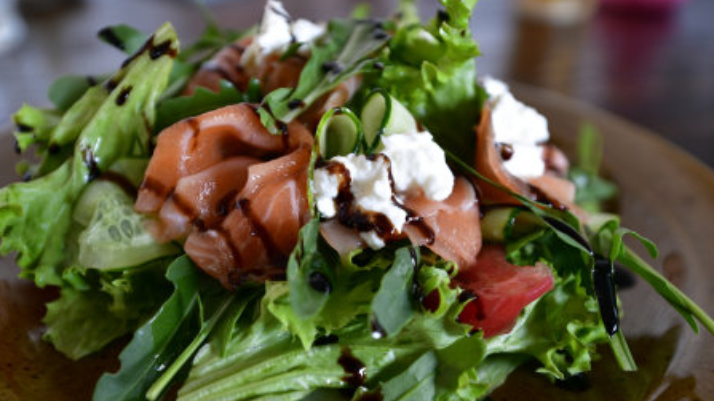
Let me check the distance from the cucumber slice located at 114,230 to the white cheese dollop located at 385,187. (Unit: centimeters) I'd say 7.2 centimeters.
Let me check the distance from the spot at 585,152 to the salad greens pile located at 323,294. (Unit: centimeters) I'd say 14.7 centimeters.
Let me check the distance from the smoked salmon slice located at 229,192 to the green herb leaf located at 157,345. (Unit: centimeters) I'd say 4.7 centimeters.
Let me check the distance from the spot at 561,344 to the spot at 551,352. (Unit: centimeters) I'd say 0.3 centimeters.
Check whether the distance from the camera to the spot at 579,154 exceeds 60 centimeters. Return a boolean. false
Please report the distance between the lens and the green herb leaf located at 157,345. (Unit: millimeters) Depth: 280 millimeters.
